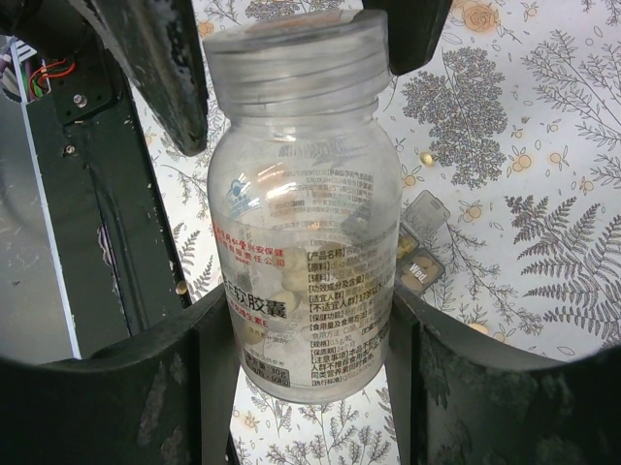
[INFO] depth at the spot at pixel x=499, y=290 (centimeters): 31.1
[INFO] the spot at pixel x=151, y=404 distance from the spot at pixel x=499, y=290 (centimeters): 30.6
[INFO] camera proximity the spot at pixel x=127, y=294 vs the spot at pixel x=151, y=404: spot at pixel x=151, y=404
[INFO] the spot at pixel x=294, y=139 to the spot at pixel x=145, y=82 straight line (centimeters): 2.9
